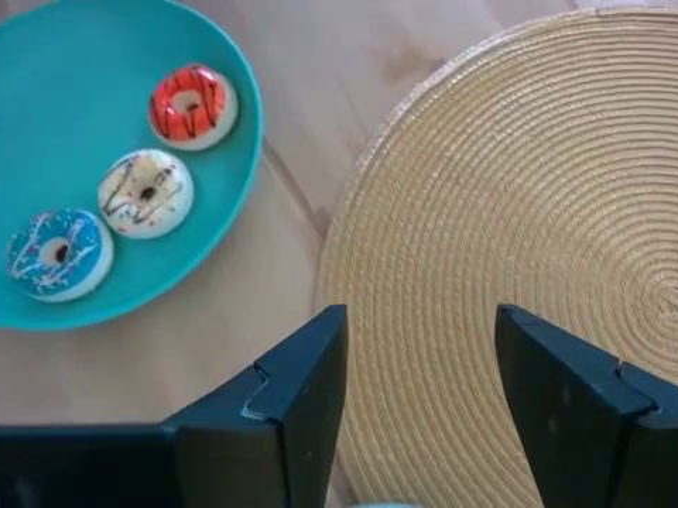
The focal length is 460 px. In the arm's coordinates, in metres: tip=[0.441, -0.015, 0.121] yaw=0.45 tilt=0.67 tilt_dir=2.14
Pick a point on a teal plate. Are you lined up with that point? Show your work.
Teal plate: at (45, 89)
Going straight down, the gripper lands at: (432, 367)
Error right in the picture ~ -0.226 m
Error up in the picture ~ 0.159 m
Picture right, in the arm's axes = (cos(yaw), sin(yaw)) = (cos(0.45), sin(0.45)) = (0.900, 0.435)
Picture up, in the arm's axes = (-sin(yaw), cos(yaw)) = (-0.435, 0.900)
Move = error right * picture right + error up * picture up = -0.226 * (0.900, 0.435) + 0.159 * (-0.435, 0.900) = (-0.273, 0.045) m
Goal = tip + move = (0.441, -0.015) + (-0.273, 0.045) = (0.168, 0.030) m
Distance to move = sqrt((-0.273)**2 + 0.045**2) = 0.277 m
Lined up (within 0.02 m)? 0.277 >= 0.02, so no
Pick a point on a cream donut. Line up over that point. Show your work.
Cream donut: at (146, 191)
Going straight down, the gripper lands at: (432, 367)
Error right in the picture ~ -0.144 m
Error up in the picture ~ 0.086 m
Picture right, in the arm's axes = (cos(yaw), sin(yaw)) = (cos(0.45), sin(0.45)) = (0.900, 0.435)
Picture up, in the arm's axes = (-sin(yaw), cos(yaw)) = (-0.435, 0.900)
Move = error right * picture right + error up * picture up = -0.144 * (0.900, 0.435) + 0.086 * (-0.435, 0.900) = (-0.167, 0.015) m
Goal = tip + move = (0.441, -0.015) + (-0.167, 0.015) = (0.274, 0.000) m
Distance to move = sqrt((-0.167)**2 + 0.015**2) = 0.168 m
Lined up before the move (within 0.02 m)? 0.168 >= 0.02, so no
